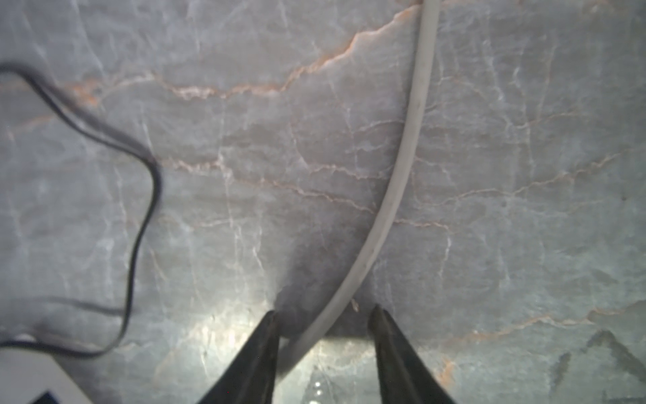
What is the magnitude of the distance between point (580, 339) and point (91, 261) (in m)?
0.21

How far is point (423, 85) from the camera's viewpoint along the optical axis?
0.09 meters

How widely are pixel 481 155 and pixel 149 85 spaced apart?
0.13 m

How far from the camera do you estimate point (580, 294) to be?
9.5 centimetres

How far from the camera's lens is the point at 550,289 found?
3.74 inches

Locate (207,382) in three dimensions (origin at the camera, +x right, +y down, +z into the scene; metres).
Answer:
(-0.053, 0.078, 0.101)

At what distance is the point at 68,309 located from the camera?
0.10 metres

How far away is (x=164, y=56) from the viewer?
0.284 ft

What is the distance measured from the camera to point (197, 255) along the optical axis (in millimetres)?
95

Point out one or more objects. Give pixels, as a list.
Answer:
- pale grey cable (402,175)

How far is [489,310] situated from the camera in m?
0.10

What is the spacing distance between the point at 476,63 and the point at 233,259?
120 millimetres

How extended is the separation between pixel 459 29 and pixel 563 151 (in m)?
0.06

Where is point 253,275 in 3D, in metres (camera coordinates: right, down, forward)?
(-0.031, 0.032, 0.095)

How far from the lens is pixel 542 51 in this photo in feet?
0.28
